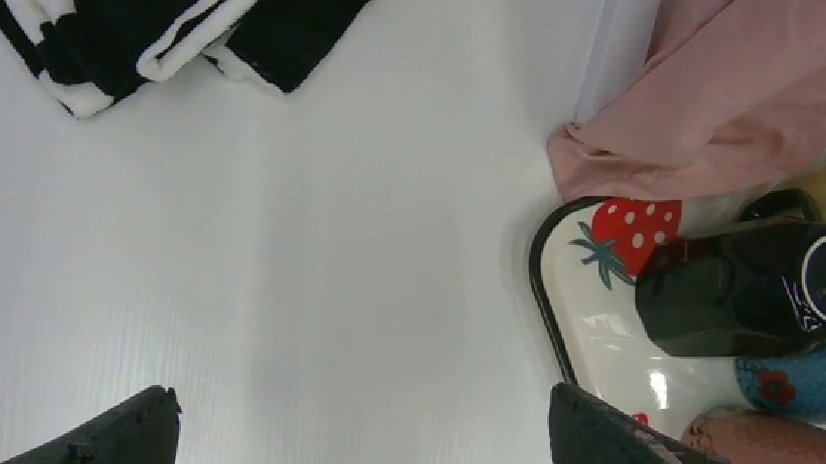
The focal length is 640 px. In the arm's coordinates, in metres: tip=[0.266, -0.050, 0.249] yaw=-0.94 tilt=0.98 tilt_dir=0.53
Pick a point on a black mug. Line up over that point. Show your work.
Black mug: at (758, 288)
Going straight down, the gripper lands at: (305, 382)
Error right in the image ≈ 0.230 m
Error up in the image ≈ 0.047 m
Image right, in the arm's axes = (cos(yaw), sin(yaw)) = (cos(-0.94), sin(-0.94)) = (0.590, -0.808)
Image up, in the arm's axes = (-sin(yaw), cos(yaw)) = (0.808, 0.590)
Move = error right · image right + error up · image up = 0.230 · (0.590, -0.808) + 0.047 · (0.808, 0.590) = (0.174, -0.158) m
New position = tip + move = (0.266, -0.050) + (0.174, -0.158) = (0.440, -0.208) m
Distance to move = √(0.174² + (-0.158)²) = 0.235 m
Lined up before the move (within 0.02 m)? 0.235 ≥ 0.02, so no
